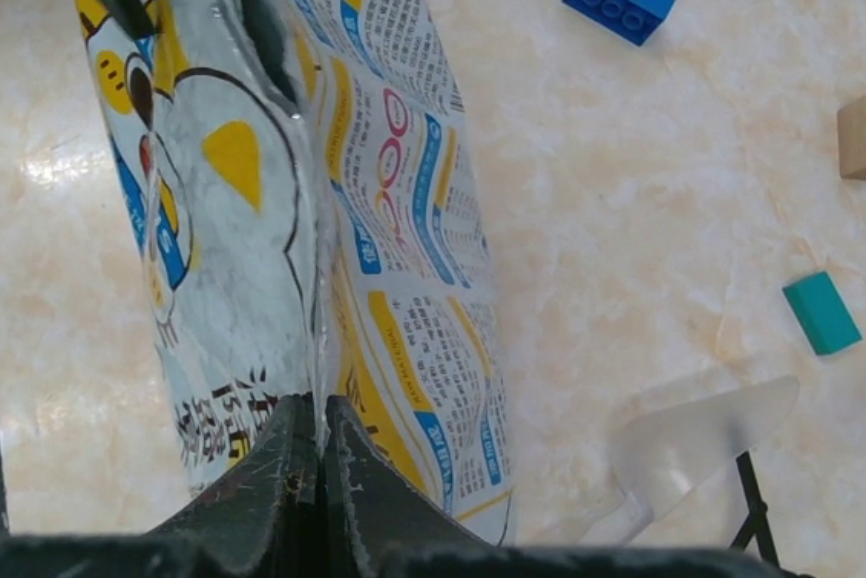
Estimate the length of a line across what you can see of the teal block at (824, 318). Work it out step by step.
Actual size ≈ 5.0 cm
Endpoints: (803, 279), (841, 349)
Apparent size = √((841 - 803)² + (349 - 279)²) = 80 px
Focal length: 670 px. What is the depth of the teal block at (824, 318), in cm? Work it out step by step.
Depth = focal length × actual size / apparent size = 670 × 5.0 / 80 = 41.9 cm
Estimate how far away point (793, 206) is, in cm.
44.7
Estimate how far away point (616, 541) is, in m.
0.39
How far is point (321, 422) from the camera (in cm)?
12.7
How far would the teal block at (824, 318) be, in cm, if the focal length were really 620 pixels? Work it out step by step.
Depth = focal length × actual size / apparent size = 620 × 5.0 / 80 = 38.8 cm
